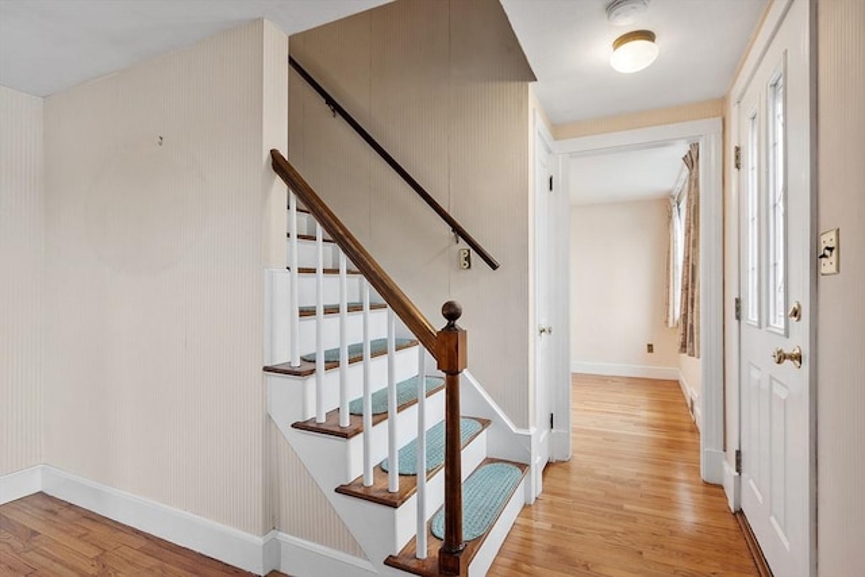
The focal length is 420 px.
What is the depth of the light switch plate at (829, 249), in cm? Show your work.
Endpoints: (828, 230), (828, 275)
True size: about 12.6 cm
Size in pixels = 275 - 230 = 45 px
Depth = focal length * true size / size in pixels = 420 * 12.6 / 45 = 117.6 cm
